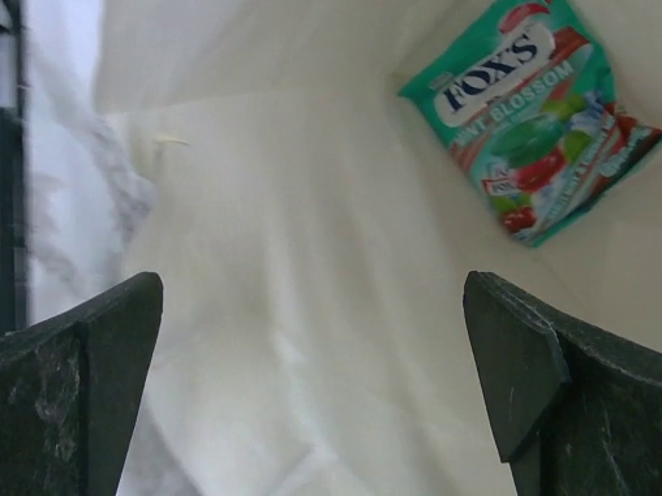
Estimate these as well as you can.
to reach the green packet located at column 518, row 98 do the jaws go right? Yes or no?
yes
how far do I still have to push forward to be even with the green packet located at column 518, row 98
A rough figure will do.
8 inches
